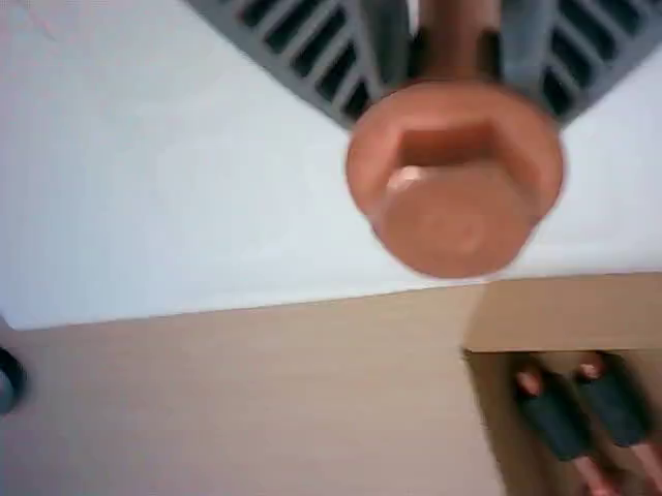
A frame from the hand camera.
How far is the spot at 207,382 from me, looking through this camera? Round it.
0.31 m
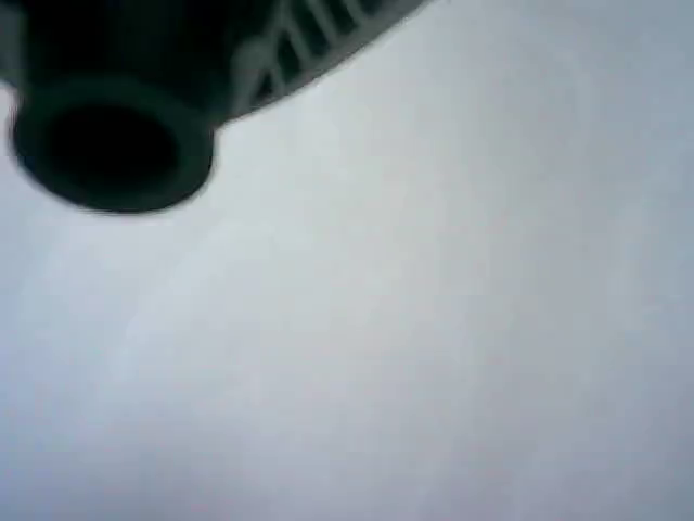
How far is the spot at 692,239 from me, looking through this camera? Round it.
0.21 m
